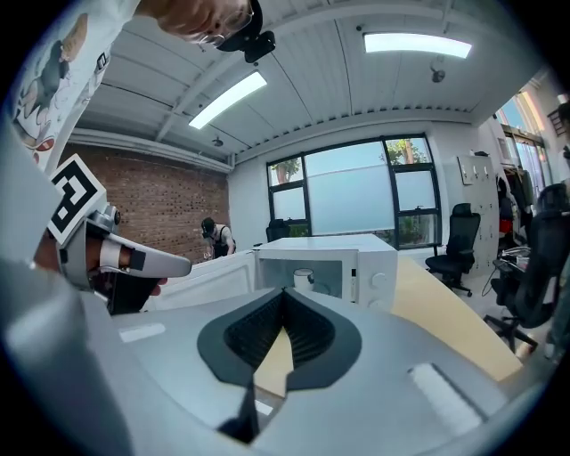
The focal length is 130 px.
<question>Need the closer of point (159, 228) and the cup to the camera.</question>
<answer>the cup</answer>
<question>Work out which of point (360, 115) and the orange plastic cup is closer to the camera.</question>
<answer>orange plastic cup not visible</answer>
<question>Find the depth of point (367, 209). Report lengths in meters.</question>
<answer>2.19 metres</answer>
